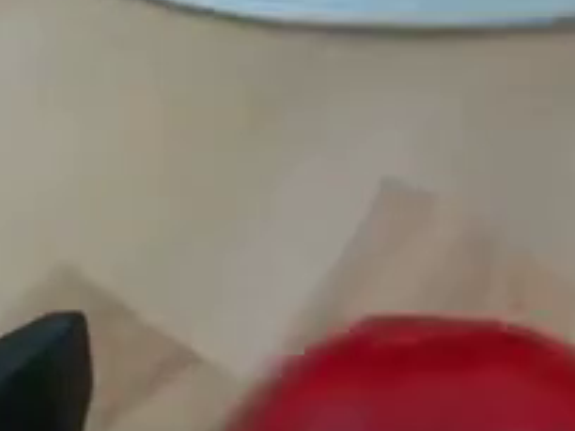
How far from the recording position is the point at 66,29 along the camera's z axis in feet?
0.598

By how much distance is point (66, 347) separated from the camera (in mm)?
100

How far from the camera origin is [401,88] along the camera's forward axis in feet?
0.586

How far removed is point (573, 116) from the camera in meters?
0.176

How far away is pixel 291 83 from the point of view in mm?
179
